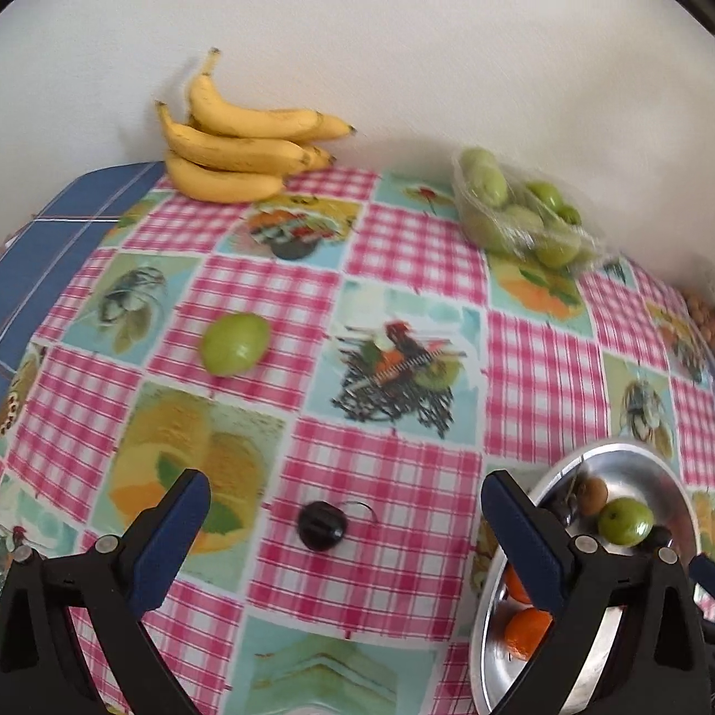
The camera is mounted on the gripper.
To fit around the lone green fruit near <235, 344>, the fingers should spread 4.6 cm.
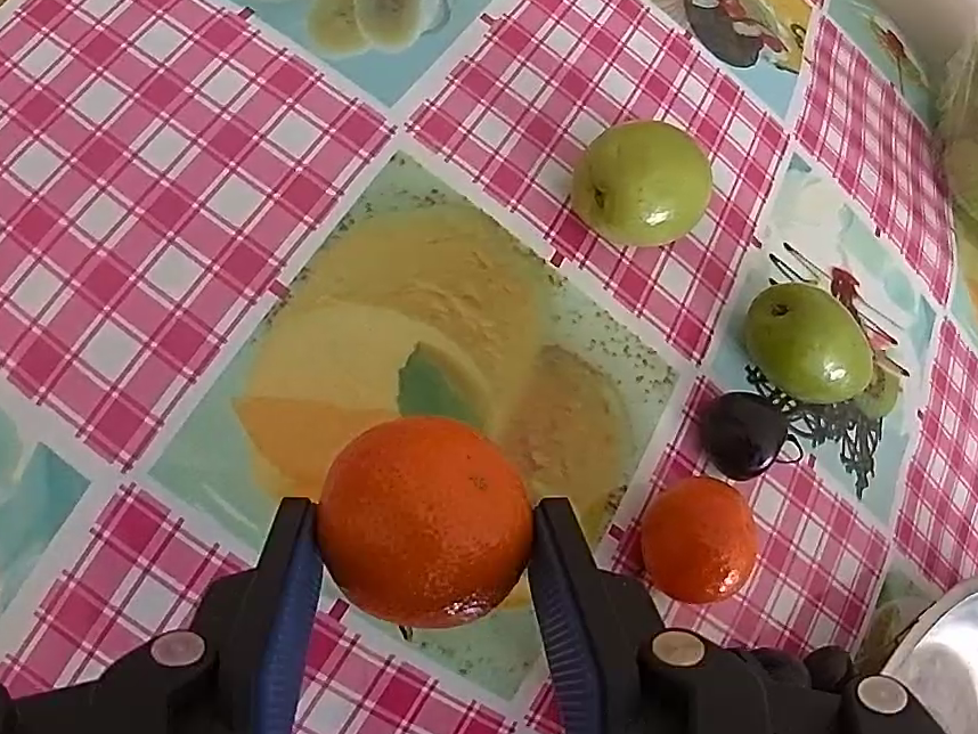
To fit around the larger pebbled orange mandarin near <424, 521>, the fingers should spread 3.5 cm.
